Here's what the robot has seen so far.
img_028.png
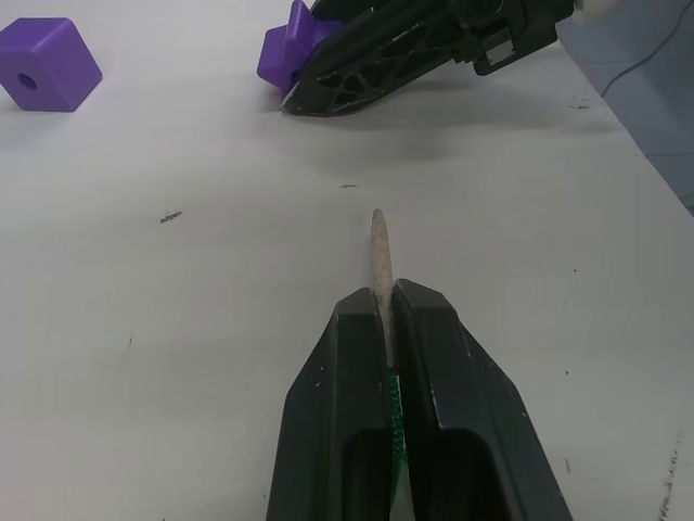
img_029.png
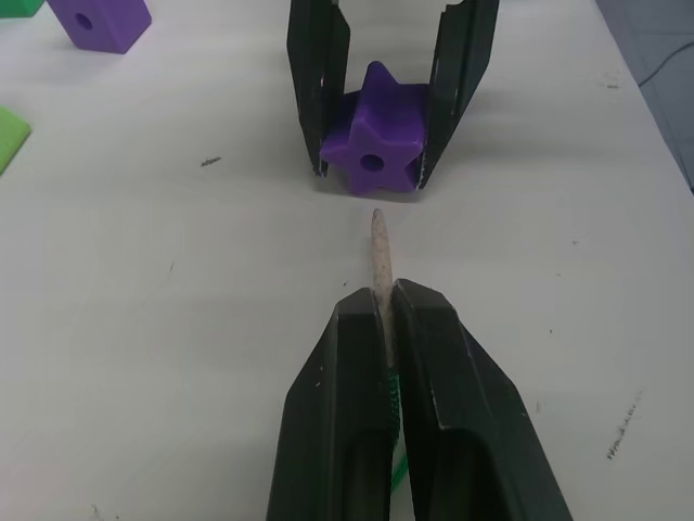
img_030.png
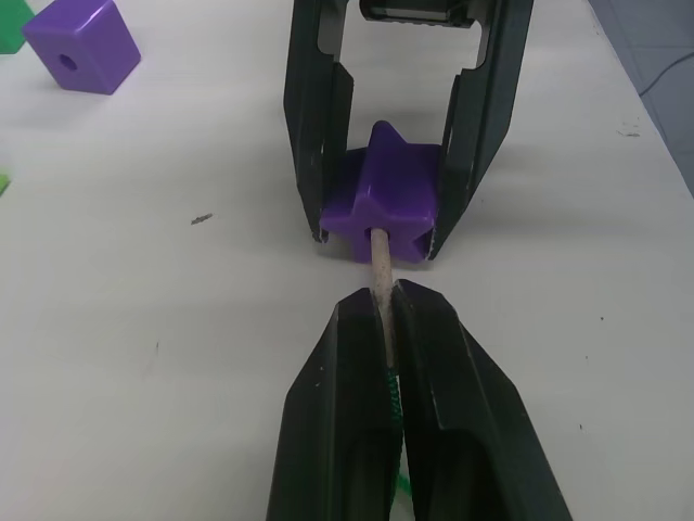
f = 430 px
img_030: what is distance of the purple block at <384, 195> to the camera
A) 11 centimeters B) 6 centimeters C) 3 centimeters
A)
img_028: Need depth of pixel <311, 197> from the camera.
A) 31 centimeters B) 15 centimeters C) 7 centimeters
B)
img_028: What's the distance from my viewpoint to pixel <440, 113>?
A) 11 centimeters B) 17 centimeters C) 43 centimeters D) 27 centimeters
B)
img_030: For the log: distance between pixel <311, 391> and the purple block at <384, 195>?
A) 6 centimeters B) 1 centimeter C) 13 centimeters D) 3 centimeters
A)
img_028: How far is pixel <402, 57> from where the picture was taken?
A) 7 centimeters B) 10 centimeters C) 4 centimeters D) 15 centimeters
D)
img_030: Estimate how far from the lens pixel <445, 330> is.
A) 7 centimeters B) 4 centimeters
A)
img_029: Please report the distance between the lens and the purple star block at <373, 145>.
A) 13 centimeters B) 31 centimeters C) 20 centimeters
A)
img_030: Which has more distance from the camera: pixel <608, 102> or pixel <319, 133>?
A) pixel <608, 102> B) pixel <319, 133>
A)
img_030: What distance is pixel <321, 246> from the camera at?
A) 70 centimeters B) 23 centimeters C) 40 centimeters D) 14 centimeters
D)
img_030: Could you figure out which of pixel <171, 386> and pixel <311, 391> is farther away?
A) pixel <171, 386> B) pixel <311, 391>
A)
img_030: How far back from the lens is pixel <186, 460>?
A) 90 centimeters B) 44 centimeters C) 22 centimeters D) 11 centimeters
D)
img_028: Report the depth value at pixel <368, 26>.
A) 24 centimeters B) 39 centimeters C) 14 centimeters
C)
